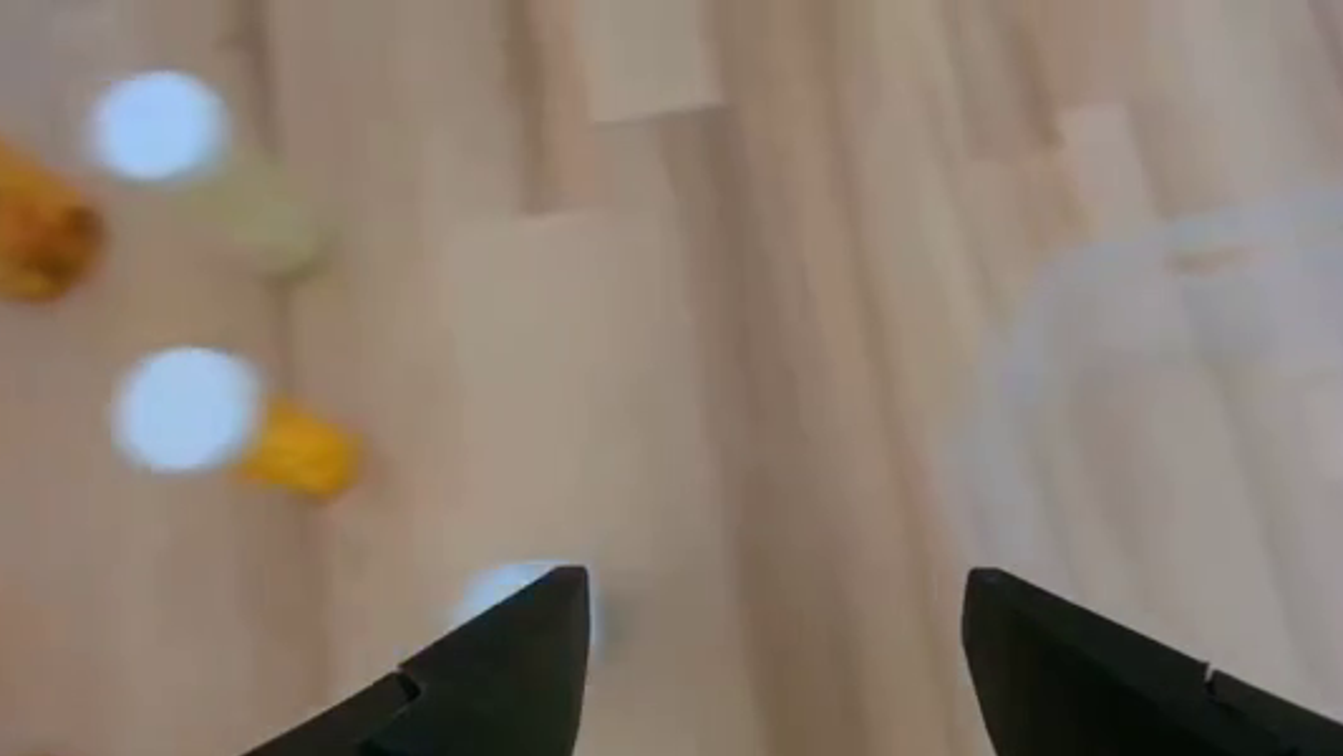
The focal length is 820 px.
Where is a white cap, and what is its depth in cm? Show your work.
Location: (187, 417)
Endpoints: (114, 410), (260, 410)
Size in pixels = 260 − 114 = 146 px
Actual size ≈ 2.9 cm
Depth = focal length × actual size ÷ size in pixels = 820 × 2.9 ÷ 146 = 16.3 cm
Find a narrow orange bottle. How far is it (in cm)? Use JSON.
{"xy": [6, 228], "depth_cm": 21.6}
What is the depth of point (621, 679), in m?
0.216
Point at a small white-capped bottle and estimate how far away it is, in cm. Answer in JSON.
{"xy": [170, 147], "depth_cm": 17.7}
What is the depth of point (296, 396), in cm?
23.0
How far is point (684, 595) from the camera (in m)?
0.220
